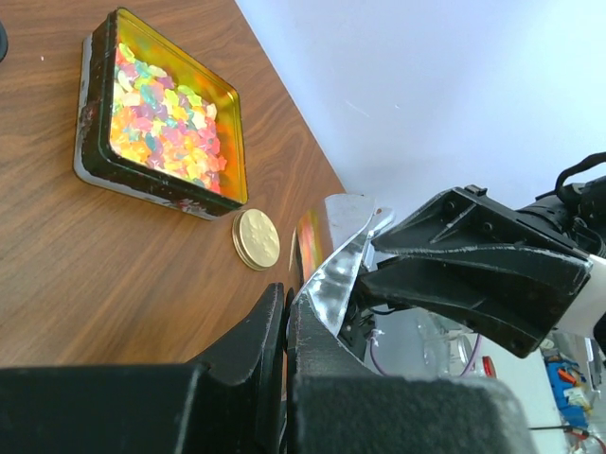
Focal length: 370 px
| the candies at x=170, y=117 depth from viewpoint | 42.4 centimeters. |
| front-most of the spot at x=254, y=65, the tin at x=90, y=142 | The tin at x=90, y=142. |
| the spot at x=479, y=305 z-depth | 25.3 centimeters. |
| depth at the spot at x=303, y=124 | 75.9 centimeters. |
| depth to the spot at x=469, y=135 | 75.6 centimeters. |
| distance from camera to the spot at x=109, y=199 | 34.0 centimeters. |
